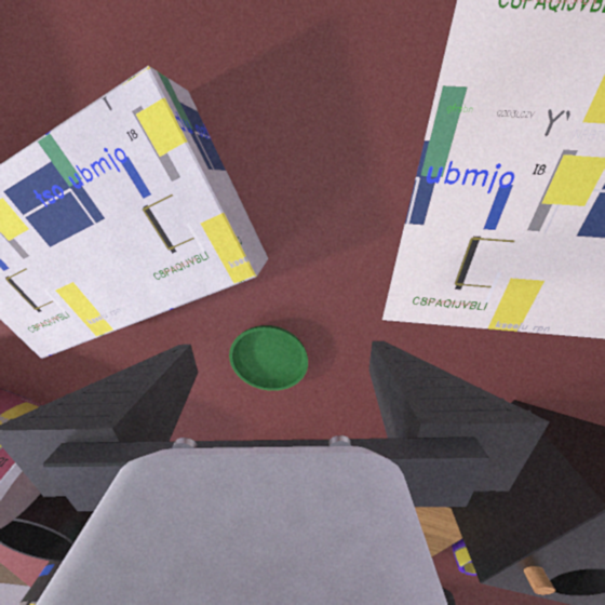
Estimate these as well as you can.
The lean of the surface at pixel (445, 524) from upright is 90°.
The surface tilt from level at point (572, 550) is 0°.
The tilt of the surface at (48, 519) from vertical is 0°.
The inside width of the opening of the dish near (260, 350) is 1.8 in.
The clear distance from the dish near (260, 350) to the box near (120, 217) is 1.3 in.
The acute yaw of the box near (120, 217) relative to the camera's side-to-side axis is 22°.
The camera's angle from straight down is 27°.
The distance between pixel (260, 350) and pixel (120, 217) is 4.0 in.
